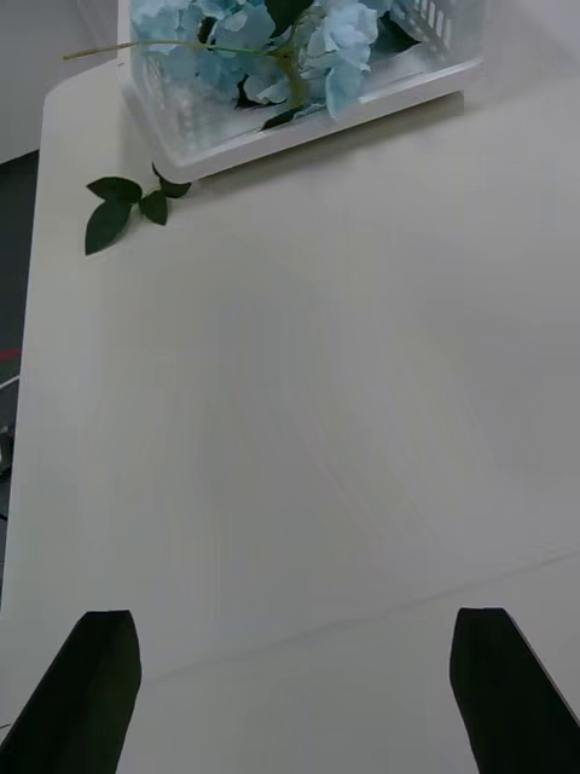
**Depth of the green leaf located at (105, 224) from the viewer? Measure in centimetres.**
52.4

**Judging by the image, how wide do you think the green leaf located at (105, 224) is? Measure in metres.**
0.037

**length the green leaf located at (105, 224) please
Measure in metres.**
0.066

